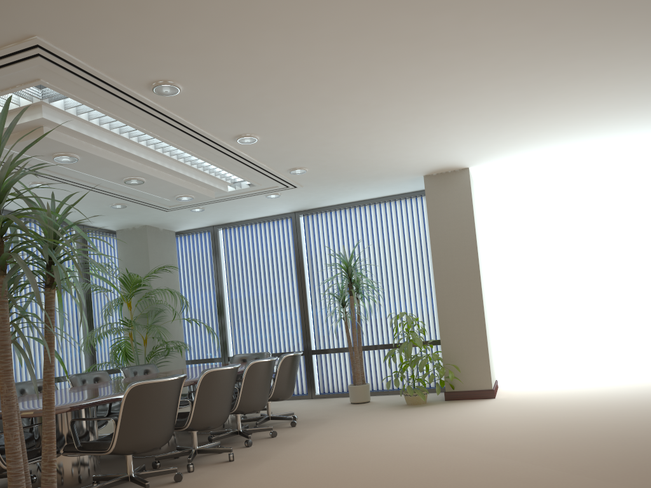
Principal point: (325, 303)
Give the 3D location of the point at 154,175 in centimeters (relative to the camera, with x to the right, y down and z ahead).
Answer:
(-179, -134, 586)

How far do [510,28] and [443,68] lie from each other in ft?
2.09

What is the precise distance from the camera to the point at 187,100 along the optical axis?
4.53 meters

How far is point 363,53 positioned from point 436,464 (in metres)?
3.08

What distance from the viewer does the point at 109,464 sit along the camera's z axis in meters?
5.38

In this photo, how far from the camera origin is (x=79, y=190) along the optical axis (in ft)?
22.2

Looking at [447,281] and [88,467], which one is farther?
[447,281]

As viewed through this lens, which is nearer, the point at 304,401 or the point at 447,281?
the point at 447,281

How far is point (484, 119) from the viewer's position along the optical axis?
18.4 feet

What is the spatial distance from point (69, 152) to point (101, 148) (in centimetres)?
30

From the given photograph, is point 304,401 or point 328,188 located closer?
point 328,188

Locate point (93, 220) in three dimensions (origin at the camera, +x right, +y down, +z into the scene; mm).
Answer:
(-3486, -1243, 8410)

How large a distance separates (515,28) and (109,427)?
6947 millimetres

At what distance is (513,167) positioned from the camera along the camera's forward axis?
299 inches

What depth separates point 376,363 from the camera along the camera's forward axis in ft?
28.8

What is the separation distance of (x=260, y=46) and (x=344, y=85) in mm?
939

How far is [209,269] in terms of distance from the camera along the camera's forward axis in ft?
32.1

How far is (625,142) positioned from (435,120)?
9.68 ft

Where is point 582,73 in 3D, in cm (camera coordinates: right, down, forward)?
(216, -194, 472)

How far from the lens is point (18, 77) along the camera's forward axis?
12.8ft

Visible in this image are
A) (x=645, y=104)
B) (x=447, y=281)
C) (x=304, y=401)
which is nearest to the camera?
(x=645, y=104)

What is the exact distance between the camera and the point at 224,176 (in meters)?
6.82

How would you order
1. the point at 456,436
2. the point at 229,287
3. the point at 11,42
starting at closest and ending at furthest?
the point at 11,42 → the point at 456,436 → the point at 229,287
